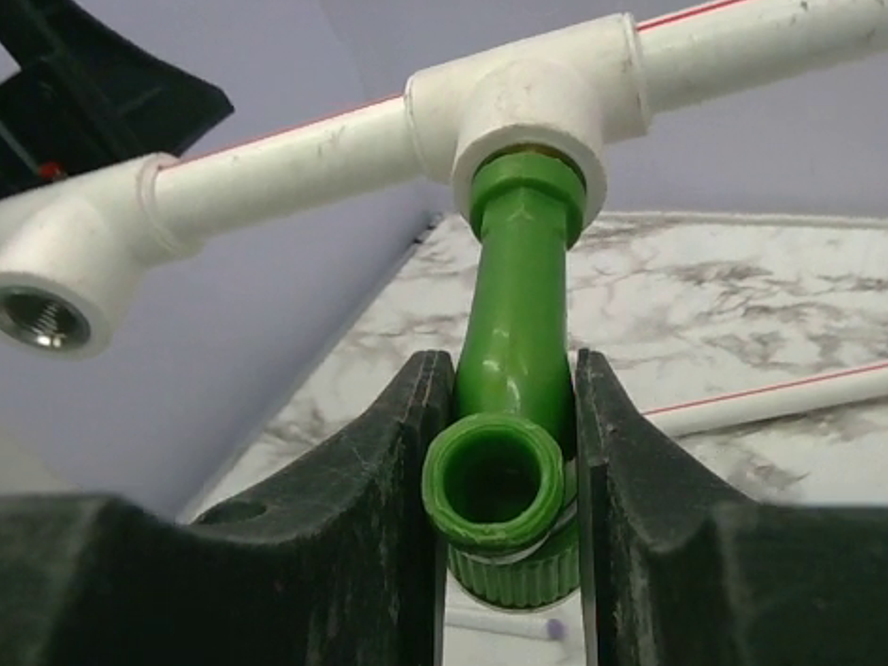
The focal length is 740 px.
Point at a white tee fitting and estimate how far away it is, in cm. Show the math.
Pixel: (562, 91)
Edge pixels: (425, 167), (646, 106)
Size in the image = √((646 − 425)² + (167 − 106)²) = 229 px
True size ≈ 6.0 cm
Depth = focal length × true size ÷ size in the image = 740 × 6.0 ÷ 229 = 19.4 cm
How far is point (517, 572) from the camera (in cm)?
11.5
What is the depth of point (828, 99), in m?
0.647
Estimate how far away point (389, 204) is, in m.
0.955
